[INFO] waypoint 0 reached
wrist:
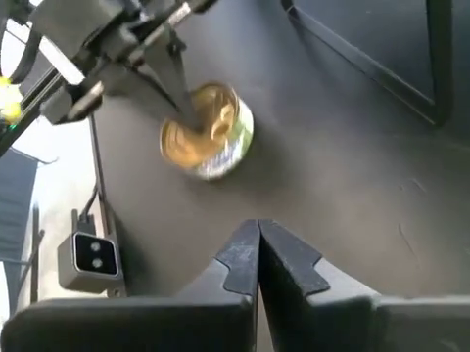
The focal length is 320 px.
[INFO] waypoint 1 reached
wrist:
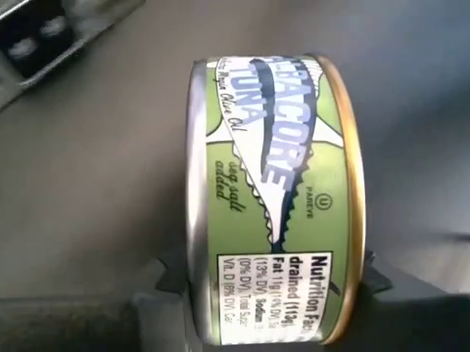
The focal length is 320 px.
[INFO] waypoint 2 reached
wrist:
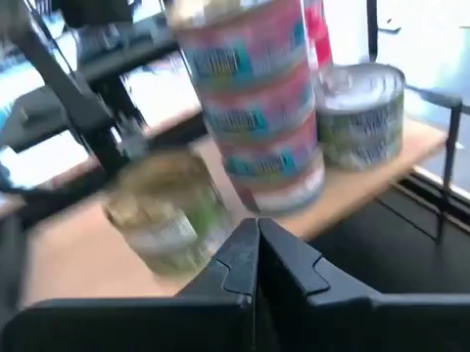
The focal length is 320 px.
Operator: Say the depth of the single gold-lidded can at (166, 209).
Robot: about 218 millimetres
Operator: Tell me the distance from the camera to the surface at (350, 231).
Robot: about 411 millimetres
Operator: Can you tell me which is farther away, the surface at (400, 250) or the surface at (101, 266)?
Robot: the surface at (400, 250)
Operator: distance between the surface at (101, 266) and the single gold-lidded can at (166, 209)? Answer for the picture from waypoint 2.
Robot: about 115 millimetres
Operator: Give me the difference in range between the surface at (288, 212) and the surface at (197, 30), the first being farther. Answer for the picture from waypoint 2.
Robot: about 90 millimetres
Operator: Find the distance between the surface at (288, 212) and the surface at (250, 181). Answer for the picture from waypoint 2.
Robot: about 42 millimetres
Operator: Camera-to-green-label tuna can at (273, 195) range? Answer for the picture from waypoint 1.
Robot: about 61 millimetres
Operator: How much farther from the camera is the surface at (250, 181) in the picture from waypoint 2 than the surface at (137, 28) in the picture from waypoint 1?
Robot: 68 millimetres
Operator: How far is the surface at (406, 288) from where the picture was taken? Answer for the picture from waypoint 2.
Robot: about 334 millimetres
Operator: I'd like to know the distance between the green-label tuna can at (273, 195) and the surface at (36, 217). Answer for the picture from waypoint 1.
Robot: about 145 millimetres
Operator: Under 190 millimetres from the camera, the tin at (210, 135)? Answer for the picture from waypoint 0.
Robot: no
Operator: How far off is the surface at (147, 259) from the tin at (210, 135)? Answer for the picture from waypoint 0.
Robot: about 129 millimetres
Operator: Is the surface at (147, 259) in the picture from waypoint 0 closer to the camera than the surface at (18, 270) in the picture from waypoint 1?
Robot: no
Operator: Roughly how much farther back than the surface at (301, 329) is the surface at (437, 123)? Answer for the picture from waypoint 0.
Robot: about 146 millimetres
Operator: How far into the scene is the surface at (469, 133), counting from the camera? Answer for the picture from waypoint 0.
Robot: about 194 millimetres
